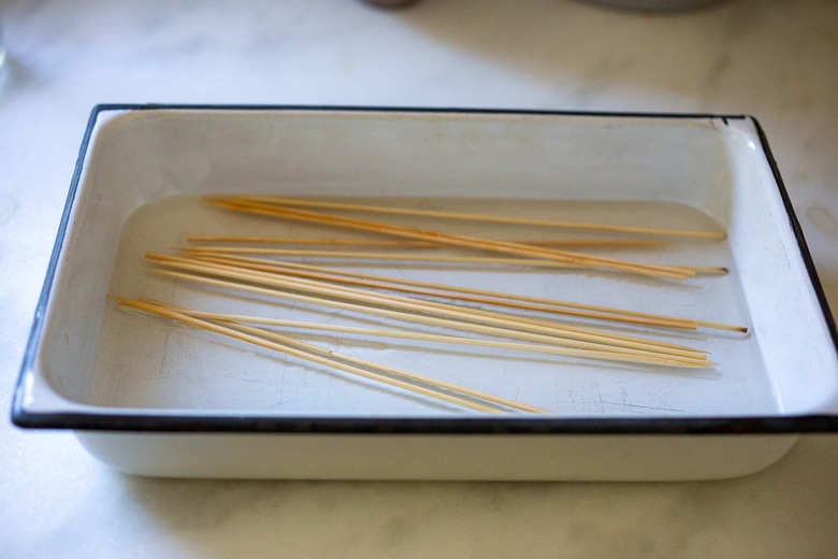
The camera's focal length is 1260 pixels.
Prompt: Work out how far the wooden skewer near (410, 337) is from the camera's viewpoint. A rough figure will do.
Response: 55cm

